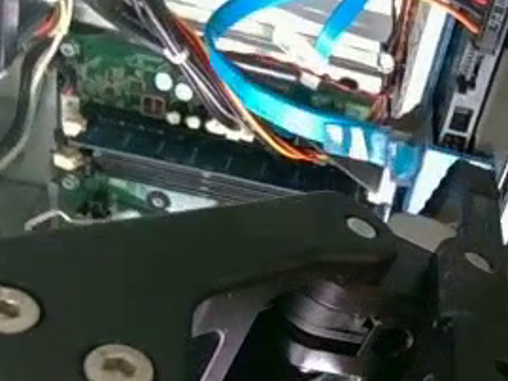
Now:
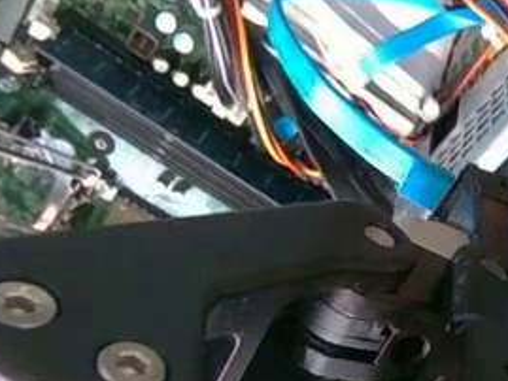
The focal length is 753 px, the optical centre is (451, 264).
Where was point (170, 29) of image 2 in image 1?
[169, 85]
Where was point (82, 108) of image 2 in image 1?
[131, 178]
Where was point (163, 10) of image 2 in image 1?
[157, 72]
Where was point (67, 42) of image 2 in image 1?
[96, 129]
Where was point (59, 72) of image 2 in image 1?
[101, 156]
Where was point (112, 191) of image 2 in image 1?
hidden
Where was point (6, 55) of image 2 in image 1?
[56, 158]
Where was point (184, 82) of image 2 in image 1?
[196, 123]
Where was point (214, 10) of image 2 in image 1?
[183, 54]
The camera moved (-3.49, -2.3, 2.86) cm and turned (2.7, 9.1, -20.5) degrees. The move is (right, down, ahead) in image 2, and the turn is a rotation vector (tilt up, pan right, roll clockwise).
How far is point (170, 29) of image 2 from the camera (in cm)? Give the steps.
In image 1: (169, 85)
Lens distortion: small
Without the rotation = (169, 85) rotated by (-2.7, -9.1, 20.5) degrees = (112, -3)
Shift in x = 112 - 170 = -58 px
Pixels from centre = 112 - 451 = -339 px
Depth = (focal length × move right - pixels from centre × move ahead) / shift = (753 × (-3.49) - (-339) × 2.86) / (-58) = (-2627.97 - (-969.54)) / (-58) = -1658.43 / (-58) = 28.6 cm
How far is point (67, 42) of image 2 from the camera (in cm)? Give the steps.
In image 1: (96, 129)
Lens distortion: too large to triangulate
Depth by eye ≈ 28.9 cm
